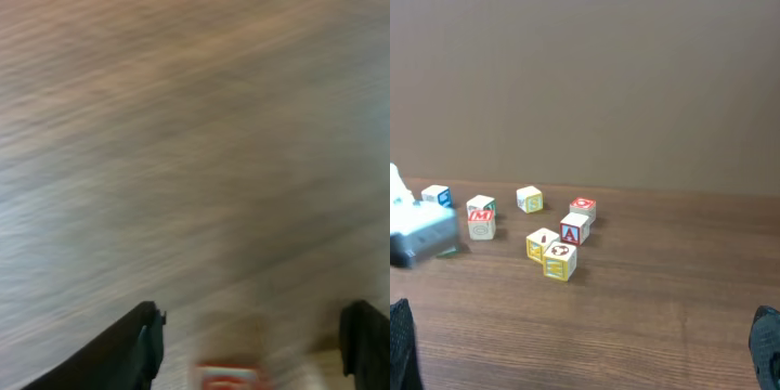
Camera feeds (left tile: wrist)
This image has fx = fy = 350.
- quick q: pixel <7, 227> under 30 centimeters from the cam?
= yes
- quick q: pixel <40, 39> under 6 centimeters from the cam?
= no
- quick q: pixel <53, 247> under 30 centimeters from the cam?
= yes
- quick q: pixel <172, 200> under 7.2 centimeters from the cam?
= no
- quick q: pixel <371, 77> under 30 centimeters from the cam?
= yes
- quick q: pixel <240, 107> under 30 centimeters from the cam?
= yes
